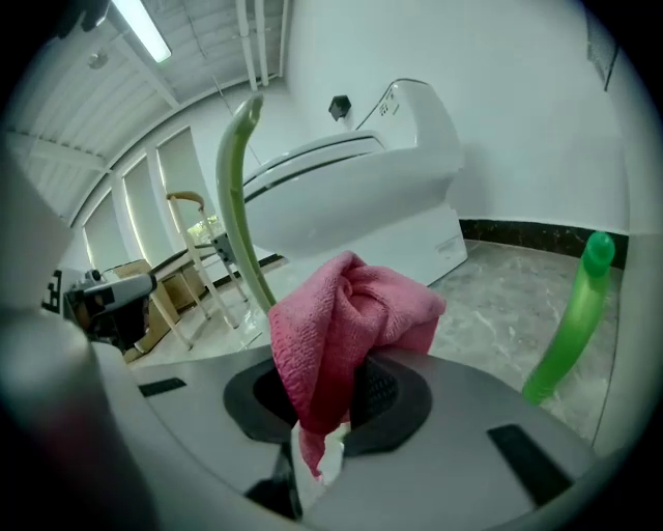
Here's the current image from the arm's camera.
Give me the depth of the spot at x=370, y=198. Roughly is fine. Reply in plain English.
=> As far as I can tell, the spot at x=370, y=198 is 35 cm from the camera.
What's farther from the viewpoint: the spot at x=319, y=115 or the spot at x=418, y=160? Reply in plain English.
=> Comparing the spot at x=418, y=160 and the spot at x=319, y=115, the more distant object is the spot at x=319, y=115.
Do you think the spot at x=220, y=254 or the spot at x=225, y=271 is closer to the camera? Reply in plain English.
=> Of the spot at x=220, y=254 and the spot at x=225, y=271, the one in front from the camera's view is the spot at x=220, y=254.
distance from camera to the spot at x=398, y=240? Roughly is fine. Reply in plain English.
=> The distance from the camera to the spot at x=398, y=240 comes out to 44 cm.
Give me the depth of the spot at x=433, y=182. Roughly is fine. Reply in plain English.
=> From the lens, the spot at x=433, y=182 is about 35 cm away.
